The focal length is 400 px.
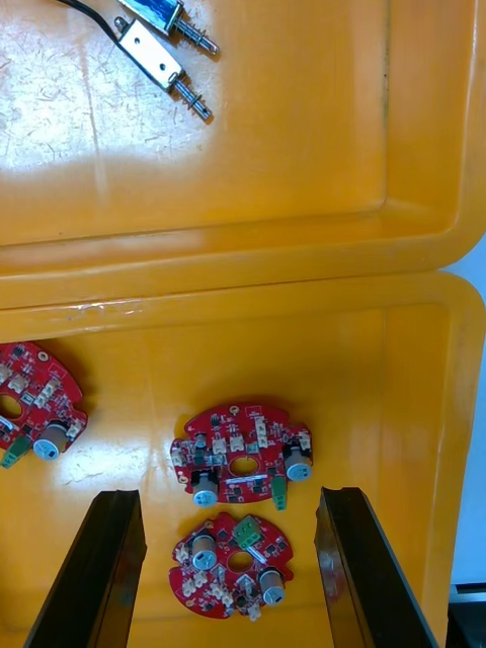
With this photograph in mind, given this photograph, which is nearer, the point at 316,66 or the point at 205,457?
the point at 316,66

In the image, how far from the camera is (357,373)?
0.824 feet

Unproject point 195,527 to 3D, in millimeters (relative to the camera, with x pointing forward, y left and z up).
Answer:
(289, 27, -156)

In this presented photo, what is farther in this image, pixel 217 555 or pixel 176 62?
pixel 217 555

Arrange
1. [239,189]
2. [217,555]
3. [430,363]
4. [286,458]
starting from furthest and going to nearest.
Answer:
[217,555] > [286,458] > [239,189] > [430,363]

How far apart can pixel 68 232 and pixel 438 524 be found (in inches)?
10.18

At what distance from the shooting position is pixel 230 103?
0.667ft

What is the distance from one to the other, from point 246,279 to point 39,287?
8.7cm

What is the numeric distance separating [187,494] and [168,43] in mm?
275

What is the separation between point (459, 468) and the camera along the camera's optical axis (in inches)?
7.90

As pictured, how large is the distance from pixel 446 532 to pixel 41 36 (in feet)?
1.08

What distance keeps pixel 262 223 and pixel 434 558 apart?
0.21 metres

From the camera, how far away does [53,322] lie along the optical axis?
6.72 inches

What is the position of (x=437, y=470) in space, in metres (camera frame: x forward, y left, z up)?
(0.200, -0.104, -0.079)

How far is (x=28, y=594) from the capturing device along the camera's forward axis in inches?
12.28

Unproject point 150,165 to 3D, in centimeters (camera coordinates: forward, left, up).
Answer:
(21.2, 4.4, 7.9)

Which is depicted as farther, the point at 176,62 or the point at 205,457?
the point at 205,457

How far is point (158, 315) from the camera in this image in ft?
0.56

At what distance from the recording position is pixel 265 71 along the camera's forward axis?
7.82 inches

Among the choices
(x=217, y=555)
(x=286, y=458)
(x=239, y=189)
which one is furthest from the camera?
(x=217, y=555)

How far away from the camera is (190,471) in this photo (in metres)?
0.26

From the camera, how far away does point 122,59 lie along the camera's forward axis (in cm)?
19.6

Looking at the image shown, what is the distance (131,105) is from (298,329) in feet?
0.50
